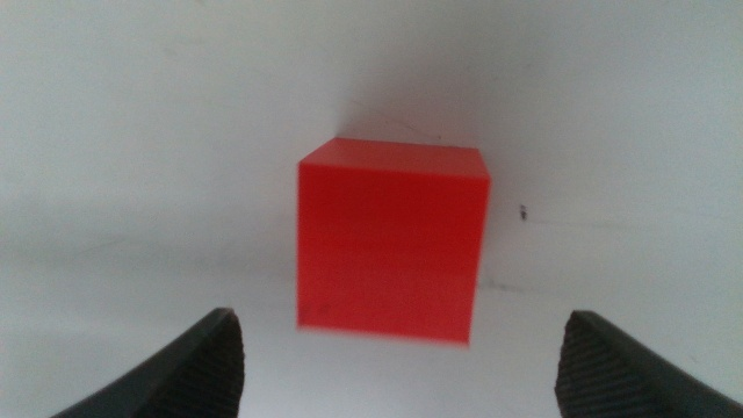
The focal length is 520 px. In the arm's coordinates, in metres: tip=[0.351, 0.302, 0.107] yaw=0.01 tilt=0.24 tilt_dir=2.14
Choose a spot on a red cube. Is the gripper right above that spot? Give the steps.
Red cube: pixel (390, 242)
Spot straight below the gripper: (403, 318)
Gap right in the image ≈ -0.004 m
Gap up in the image ≈ 0.021 m
Image right, in the arm's axes = (cos(yaw), sin(yaw)) = (cos(0.01), sin(0.01)) = (1.000, 0.010)
Image up, in the arm's axes = (-sin(yaw), cos(yaw)) = (-0.010, 1.000)
Move = gap right × image right + gap up × image up = -0.004 × (1.000, 0.010) + 0.021 × (-0.010, 1.000) = (-0.004, 0.021) m
Target = tip + move = (0.351, 0.302) + (-0.004, 0.021) = (0.347, 0.323) m
Length of the move = √((-0.004)² + 0.021²) = 0.021 m
Lined up (within 0.02 m)? 0.021 ≥ 0.02, so no
